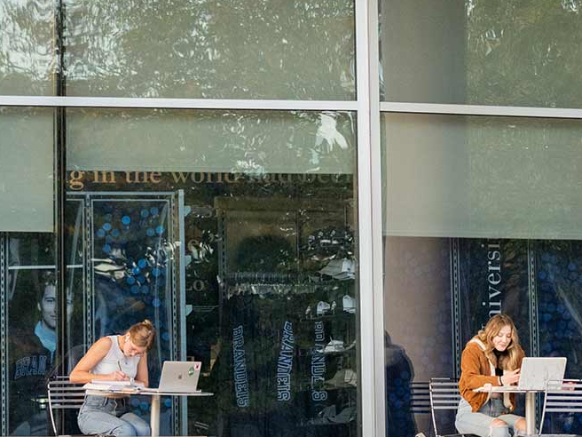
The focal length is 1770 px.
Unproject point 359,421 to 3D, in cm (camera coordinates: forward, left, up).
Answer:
(1102, -43, -126)

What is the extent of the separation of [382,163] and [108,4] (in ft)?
6.53

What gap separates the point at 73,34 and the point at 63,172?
0.87 m

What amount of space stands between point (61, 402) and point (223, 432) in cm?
100

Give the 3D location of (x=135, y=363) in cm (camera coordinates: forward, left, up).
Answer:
(1048, 91, -85)

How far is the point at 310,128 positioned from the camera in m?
11.2

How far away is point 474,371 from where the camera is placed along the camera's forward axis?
10404mm

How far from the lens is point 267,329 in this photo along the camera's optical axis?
11066 mm

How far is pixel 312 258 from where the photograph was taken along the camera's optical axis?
36.5ft

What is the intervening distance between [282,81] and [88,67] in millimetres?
1215

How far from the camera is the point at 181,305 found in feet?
36.2

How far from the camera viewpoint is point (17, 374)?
1086cm

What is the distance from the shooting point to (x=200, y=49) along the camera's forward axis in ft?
36.8

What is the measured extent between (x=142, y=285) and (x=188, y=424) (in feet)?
2.95

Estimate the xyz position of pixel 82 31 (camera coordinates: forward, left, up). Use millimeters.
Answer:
(11126, 1300, 1166)

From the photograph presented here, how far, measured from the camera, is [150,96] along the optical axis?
11118 millimetres

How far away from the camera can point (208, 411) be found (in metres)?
11.0

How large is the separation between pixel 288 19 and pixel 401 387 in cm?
244
